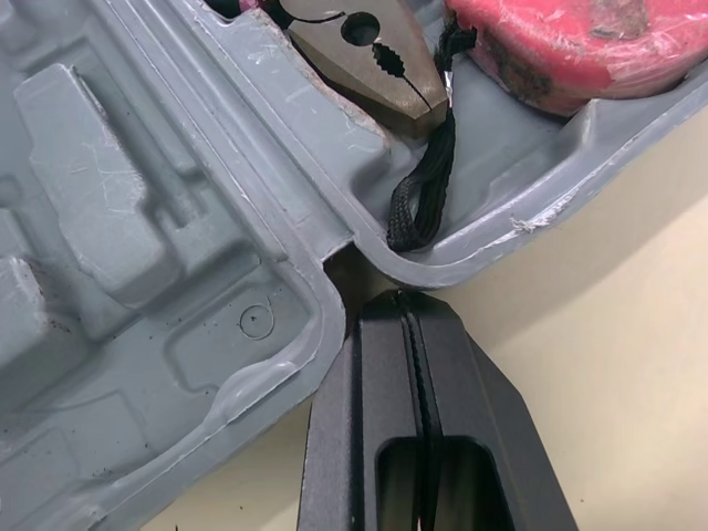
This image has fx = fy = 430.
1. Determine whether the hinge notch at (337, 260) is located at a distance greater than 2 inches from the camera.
yes
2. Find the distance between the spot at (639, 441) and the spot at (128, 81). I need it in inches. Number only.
5.7
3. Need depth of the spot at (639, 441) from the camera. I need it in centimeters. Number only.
9.1
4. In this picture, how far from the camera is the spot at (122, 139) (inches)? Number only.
4.2
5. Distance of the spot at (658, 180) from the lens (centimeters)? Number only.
10.6
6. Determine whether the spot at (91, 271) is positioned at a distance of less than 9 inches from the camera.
yes
